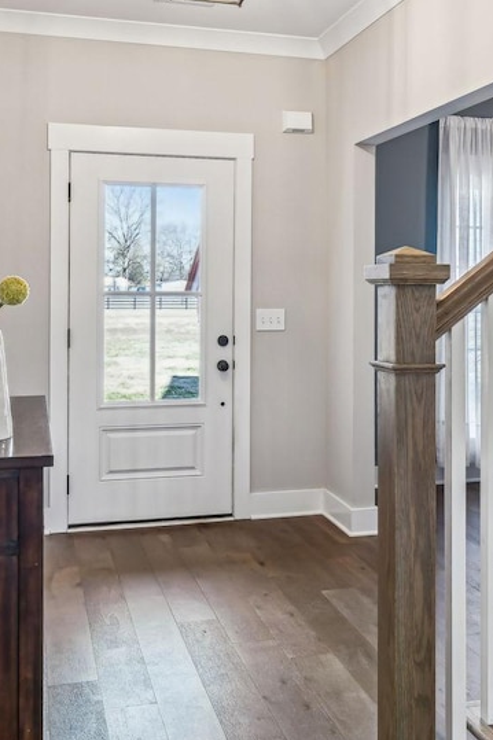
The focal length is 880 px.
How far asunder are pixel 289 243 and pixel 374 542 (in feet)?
5.51

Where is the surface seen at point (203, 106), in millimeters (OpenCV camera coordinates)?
(-234, -1442, 4691)

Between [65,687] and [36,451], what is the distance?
950 millimetres

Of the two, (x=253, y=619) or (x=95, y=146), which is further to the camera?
(x=95, y=146)

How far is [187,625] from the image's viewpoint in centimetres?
348

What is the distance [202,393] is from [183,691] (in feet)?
6.88

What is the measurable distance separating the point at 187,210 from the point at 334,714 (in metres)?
2.78

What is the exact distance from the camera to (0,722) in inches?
96.1

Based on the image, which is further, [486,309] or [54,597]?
[54,597]

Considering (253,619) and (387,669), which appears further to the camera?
(253,619)

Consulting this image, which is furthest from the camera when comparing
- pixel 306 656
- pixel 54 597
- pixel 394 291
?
pixel 54 597

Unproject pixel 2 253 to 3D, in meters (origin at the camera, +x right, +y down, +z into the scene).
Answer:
(-1.24, -0.60, 4.48)

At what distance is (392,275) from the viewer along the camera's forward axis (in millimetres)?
1719

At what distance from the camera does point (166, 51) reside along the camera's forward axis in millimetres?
4606

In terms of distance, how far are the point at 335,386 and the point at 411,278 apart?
10.4 feet

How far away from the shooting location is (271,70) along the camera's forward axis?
187 inches

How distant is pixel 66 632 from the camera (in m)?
3.43

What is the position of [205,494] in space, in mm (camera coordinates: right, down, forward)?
(-222, 674, 4901)

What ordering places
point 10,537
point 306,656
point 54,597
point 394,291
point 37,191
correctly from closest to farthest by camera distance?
1. point 394,291
2. point 10,537
3. point 306,656
4. point 54,597
5. point 37,191

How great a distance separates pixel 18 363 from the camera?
457cm

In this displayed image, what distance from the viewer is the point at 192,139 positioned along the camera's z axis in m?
4.65

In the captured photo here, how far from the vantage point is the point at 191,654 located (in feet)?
10.5

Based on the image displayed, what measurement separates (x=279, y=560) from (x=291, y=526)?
59 centimetres
